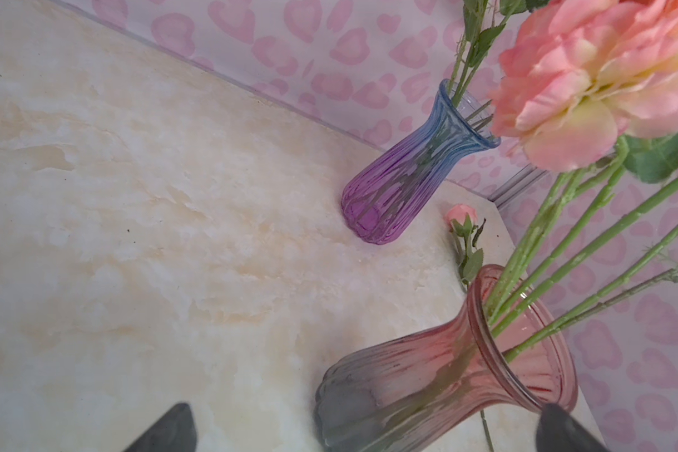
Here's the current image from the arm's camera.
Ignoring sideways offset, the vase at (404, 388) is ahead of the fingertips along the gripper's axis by 14.5 cm.
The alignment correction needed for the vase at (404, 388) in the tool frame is 3.5 cm to the right and 16.3 cm down.
